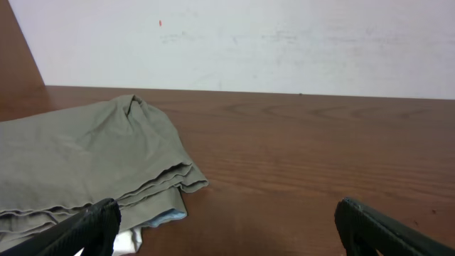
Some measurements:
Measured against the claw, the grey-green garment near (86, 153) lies left.
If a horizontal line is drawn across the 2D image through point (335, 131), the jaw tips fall below it.
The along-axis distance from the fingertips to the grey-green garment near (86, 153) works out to 18.0 centimetres.
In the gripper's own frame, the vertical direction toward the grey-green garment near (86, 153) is down.
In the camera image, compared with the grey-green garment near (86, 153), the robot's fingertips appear lower.
